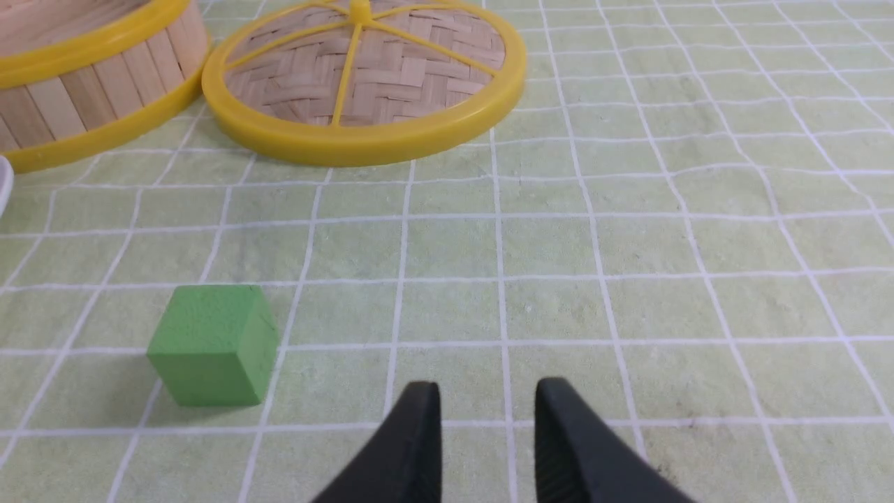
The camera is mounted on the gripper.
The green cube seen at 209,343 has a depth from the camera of 0.24 m.
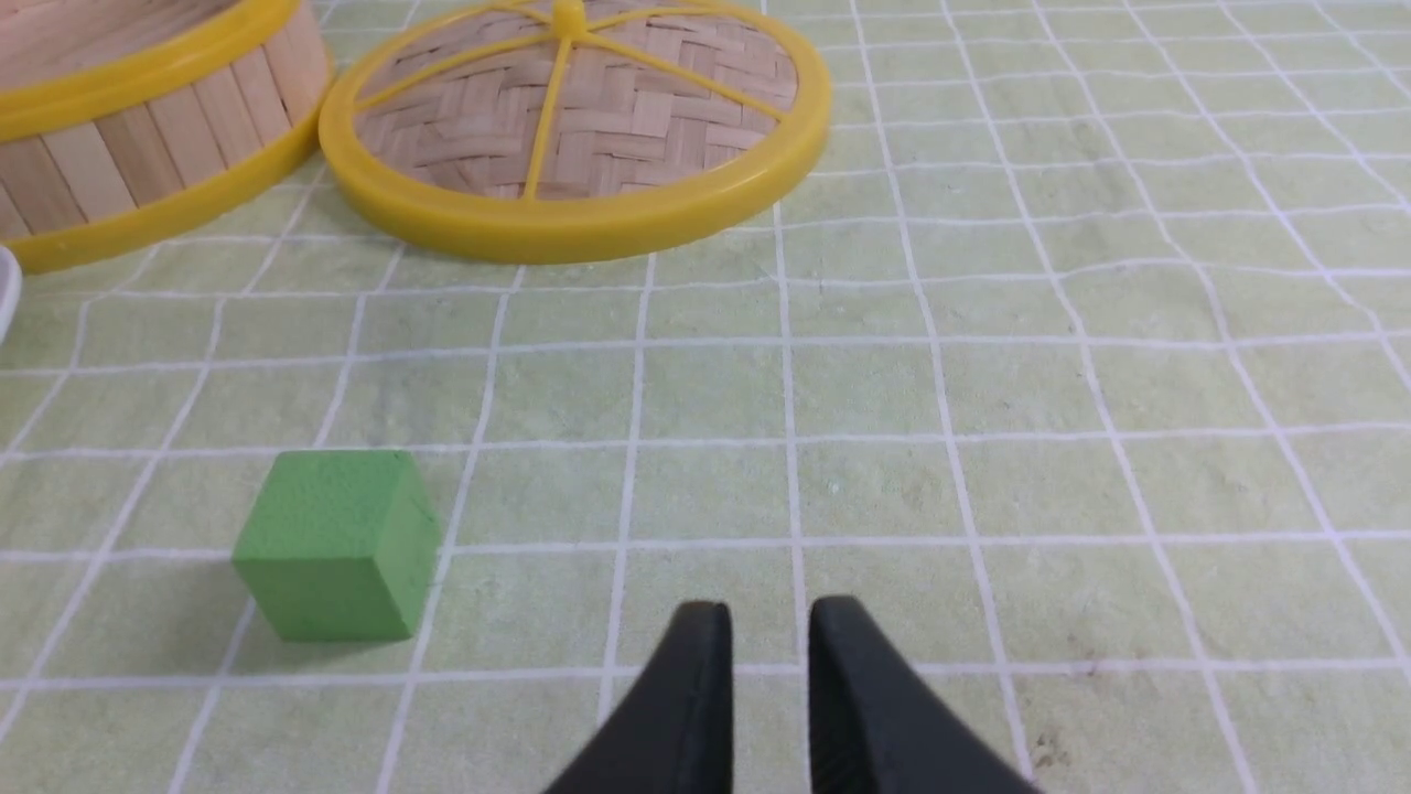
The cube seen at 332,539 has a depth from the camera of 0.24 m.
